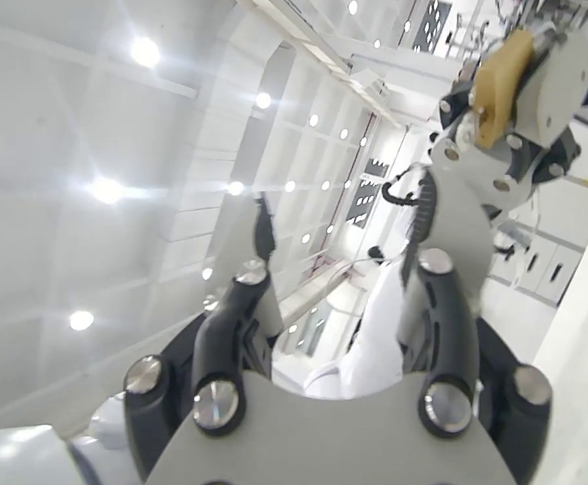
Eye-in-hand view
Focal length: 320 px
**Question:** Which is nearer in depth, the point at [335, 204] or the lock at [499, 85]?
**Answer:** The lock at [499, 85] is the nearer one.

